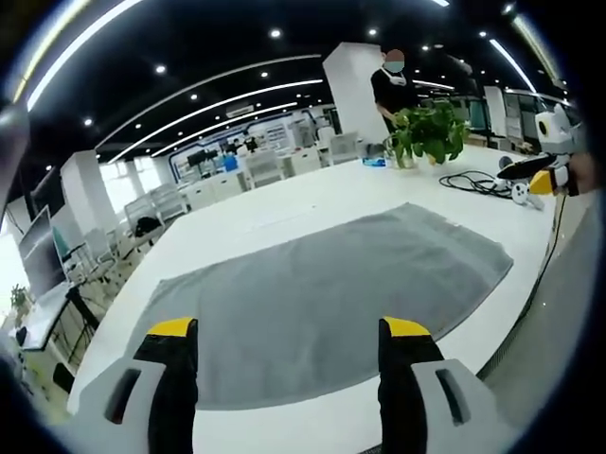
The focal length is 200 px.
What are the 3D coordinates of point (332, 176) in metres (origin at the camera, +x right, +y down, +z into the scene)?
(0.173, -0.271, 0.985)

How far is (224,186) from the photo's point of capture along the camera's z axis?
2768 millimetres

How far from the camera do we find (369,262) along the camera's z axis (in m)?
0.34

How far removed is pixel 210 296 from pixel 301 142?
141.92 inches

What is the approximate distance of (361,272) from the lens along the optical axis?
0.32 metres

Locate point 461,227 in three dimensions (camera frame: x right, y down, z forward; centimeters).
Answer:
(36.5, -0.5, 33.9)

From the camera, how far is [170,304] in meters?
0.36

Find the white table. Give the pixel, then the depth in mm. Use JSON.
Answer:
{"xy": [312, 203], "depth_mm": 692}

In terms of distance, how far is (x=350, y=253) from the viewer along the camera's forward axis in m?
0.38

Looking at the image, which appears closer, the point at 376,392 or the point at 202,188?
the point at 376,392

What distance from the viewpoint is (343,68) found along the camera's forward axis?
268.5 cm

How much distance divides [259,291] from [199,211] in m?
0.93

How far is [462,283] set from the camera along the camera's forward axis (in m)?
0.22

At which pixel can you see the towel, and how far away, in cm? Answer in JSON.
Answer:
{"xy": [322, 298], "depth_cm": 29.5}

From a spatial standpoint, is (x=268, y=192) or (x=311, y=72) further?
(x=311, y=72)

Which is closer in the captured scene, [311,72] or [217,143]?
[311,72]

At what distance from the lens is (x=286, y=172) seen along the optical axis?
2.93m

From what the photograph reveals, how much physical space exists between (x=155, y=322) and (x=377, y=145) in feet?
3.78

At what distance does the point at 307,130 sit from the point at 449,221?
3.58m
